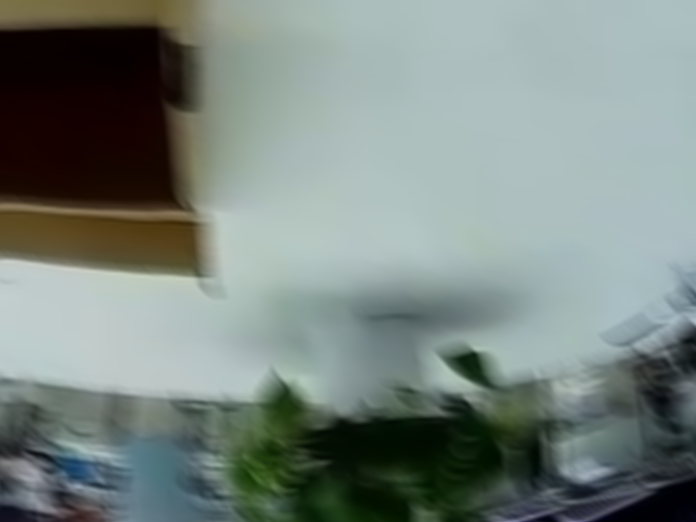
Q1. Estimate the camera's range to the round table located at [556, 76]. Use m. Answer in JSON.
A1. {"value_m": 0.292}

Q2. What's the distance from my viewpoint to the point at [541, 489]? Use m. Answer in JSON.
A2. {"value_m": 5.680}

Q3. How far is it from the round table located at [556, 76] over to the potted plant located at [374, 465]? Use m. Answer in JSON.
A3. {"value_m": 0.376}

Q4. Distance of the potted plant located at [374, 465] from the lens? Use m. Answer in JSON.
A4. {"value_m": 0.487}

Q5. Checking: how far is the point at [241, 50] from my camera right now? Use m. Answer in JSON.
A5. {"value_m": 0.240}

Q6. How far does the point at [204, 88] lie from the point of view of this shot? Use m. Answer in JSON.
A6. {"value_m": 0.261}

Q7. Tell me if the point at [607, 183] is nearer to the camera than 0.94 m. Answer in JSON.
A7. {"value": true}

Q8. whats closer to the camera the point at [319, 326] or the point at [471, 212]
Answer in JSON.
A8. {"value": "point at [471, 212]"}

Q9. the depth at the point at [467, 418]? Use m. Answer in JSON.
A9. {"value_m": 0.549}

